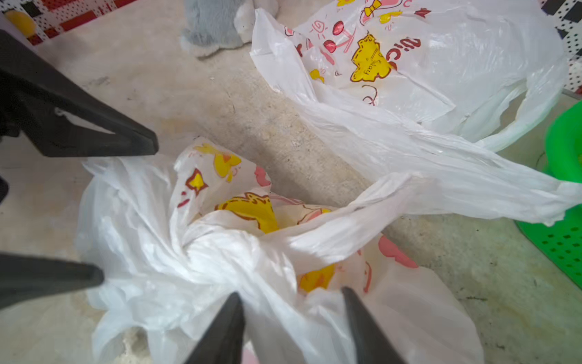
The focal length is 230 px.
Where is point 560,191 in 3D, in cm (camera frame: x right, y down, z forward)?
(17.1, 0.6, 14.9)

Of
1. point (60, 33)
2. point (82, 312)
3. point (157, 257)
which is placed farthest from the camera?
point (60, 33)

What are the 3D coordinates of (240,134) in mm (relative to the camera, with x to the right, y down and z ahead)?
(-69, -61, 317)

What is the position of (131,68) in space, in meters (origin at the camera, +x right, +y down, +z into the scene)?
(-0.276, -0.183, 0.395)

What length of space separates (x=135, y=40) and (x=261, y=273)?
1.737 feet

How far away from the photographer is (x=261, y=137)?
1.032 ft

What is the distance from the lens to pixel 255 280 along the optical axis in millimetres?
90

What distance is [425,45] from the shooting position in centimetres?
28.5

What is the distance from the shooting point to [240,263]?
0.09m

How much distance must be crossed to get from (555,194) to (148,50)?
55.8 cm

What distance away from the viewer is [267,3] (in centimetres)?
41.2

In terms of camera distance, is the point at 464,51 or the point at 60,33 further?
the point at 60,33

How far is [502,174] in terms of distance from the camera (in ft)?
0.53

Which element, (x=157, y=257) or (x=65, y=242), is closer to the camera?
(x=157, y=257)

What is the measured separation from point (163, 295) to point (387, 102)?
0.962 ft

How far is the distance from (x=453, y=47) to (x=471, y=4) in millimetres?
57

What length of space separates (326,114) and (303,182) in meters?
0.08

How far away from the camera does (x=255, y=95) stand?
1.160 ft

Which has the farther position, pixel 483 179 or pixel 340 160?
pixel 340 160

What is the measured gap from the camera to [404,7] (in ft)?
1.06

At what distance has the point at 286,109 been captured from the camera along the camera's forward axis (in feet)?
1.11

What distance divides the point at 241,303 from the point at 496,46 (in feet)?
1.14

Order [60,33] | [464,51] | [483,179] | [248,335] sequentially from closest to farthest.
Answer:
[248,335] < [483,179] < [464,51] < [60,33]
